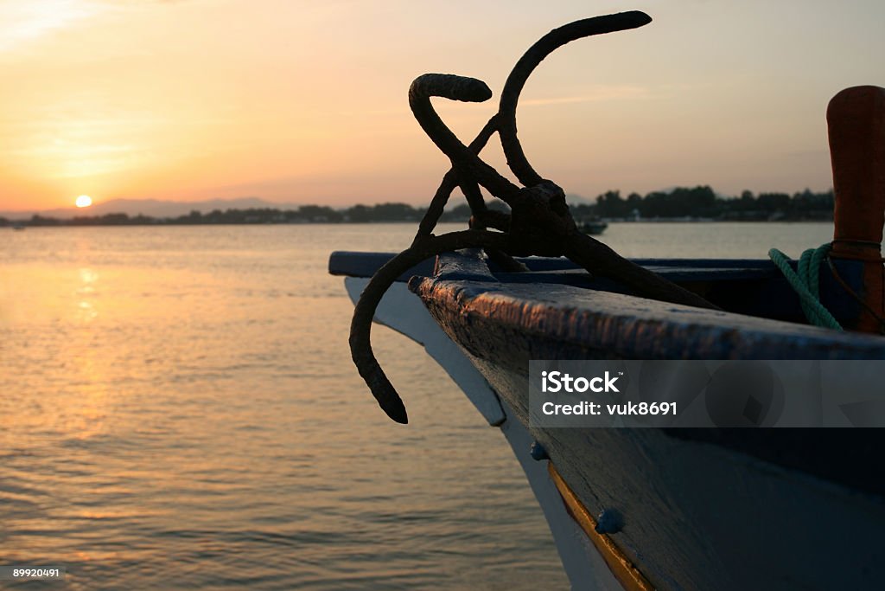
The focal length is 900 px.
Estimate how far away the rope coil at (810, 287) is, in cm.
273.0
